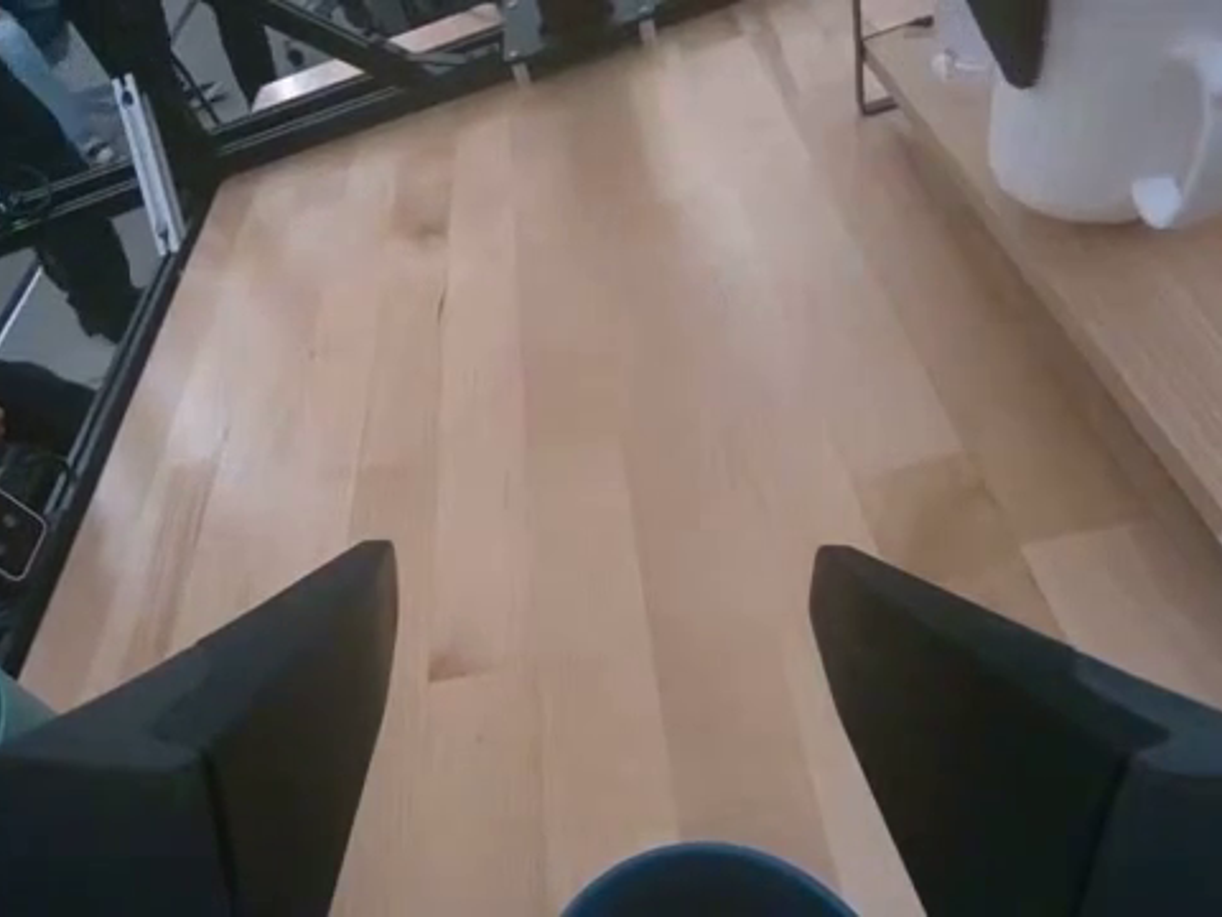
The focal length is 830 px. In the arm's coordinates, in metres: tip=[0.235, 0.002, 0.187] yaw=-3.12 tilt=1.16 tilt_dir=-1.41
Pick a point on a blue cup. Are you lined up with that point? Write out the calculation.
Blue cup: pixel (686, 880)
Spot straight below the gripper: (723, 837)
Error right in the image ≈ -0.011 m
Error up in the image ≈ -0.005 m
Image right, in the arm's axes = (cos(yaw), sin(yaw)) = (cos(-3.12), sin(-3.12)) = (-1.000, -0.022)
Image up, in the arm's axes = (-sin(yaw), cos(yaw)) = (0.022, -1.000)
Move = error right × image right + error up × image up = -0.011 × (-1.000, -0.022) + (-0.005) × (0.022, -1.000) = (0.011, 0.005) m
Goal = tip + move = (0.235, 0.002) + (0.011, 0.005) = (0.246, 0.007) m
Length of the move = √(0.011² + 0.005²) = 0.012 m
Lined up (within 0.02 m)? 0.012 < 0.02, so yes
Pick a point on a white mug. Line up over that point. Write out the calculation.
White mug: pixel (1123, 141)
Spot straight below the gripper: (723, 837)
Error right in the image ≈ 0.177 m
Error up in the image ≈ 0.217 m
Image right, in the arm's axes = (cos(yaw), sin(yaw)) = (cos(-3.12), sin(-3.12)) = (-1.000, -0.022)
Image up, in the arm's axes = (-sin(yaw), cos(yaw)) = (0.022, -1.000)
Move = error right × image right + error up × image up = 0.177 × (-1.000, -0.022) + 0.217 × (0.022, -1.000) = (-0.172, -0.221) m
Goal = tip + move = (0.235, 0.002) + (-0.172, -0.221) = (0.063, -0.219) m
Length of the move = √((-0.172)² + (-0.221)²) = 0.280 m
Lined up before moving (within 0.02 m)? 0.280 ≥ 0.02, so no
